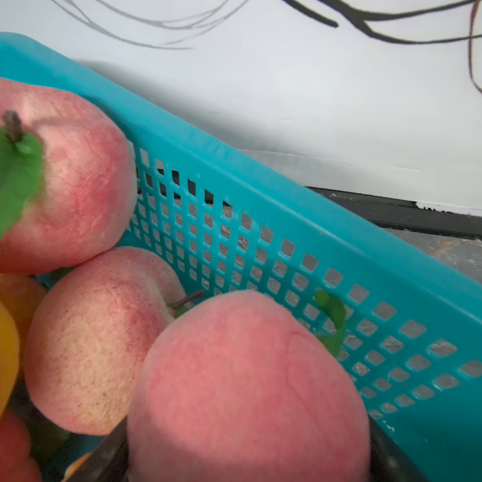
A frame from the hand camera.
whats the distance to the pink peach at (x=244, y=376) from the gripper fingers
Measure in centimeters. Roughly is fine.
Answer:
4 centimeters
